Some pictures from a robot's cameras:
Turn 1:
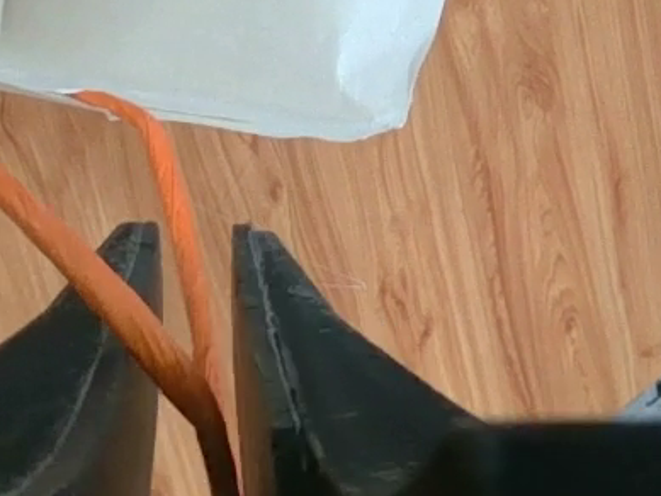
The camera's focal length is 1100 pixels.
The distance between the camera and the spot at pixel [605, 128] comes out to 699 mm.
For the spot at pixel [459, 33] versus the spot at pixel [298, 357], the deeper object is the spot at pixel [459, 33].
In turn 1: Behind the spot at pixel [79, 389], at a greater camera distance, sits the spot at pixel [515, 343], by 600 mm.
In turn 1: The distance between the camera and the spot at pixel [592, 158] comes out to 698 mm.
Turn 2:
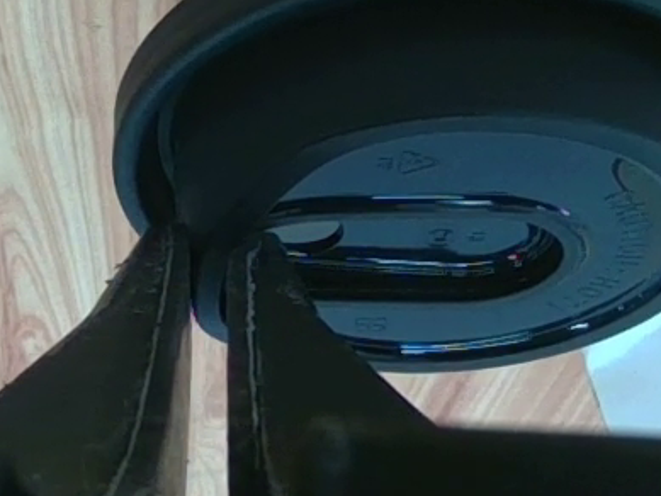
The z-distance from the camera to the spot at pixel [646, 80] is 131 mm.
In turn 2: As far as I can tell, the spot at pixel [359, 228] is 146 mm from the camera.
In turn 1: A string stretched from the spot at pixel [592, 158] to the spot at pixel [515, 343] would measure 124 mm.
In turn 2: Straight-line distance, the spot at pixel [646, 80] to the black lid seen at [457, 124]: 25 mm.
